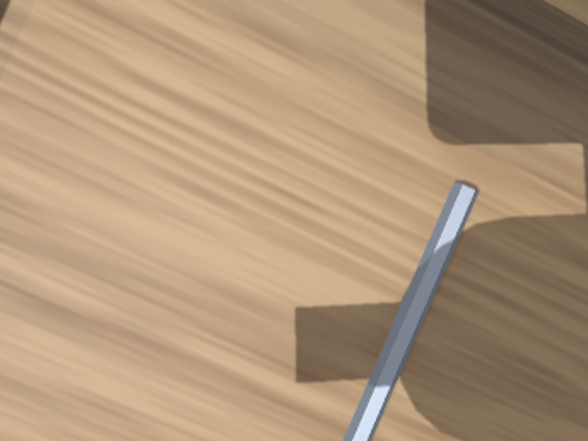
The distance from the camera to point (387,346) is 18.0 cm.
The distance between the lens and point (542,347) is 18.4 cm.
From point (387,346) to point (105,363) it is 6.7 cm.
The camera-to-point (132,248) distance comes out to 18.3 cm.
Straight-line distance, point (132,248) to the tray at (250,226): 2.8 cm.
